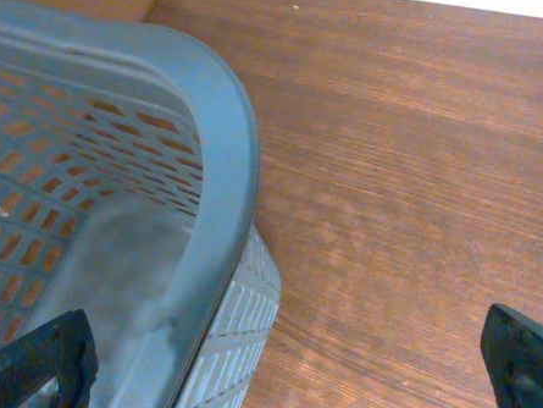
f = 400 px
Sideways distance, fingertips to the grey perforated plastic basket at column 78, row 149? Tell me briefly. About 17 cm to the left, I think.
After going 10 cm forward, am I still short of the grey perforated plastic basket at column 78, row 149? Answer yes or no. yes
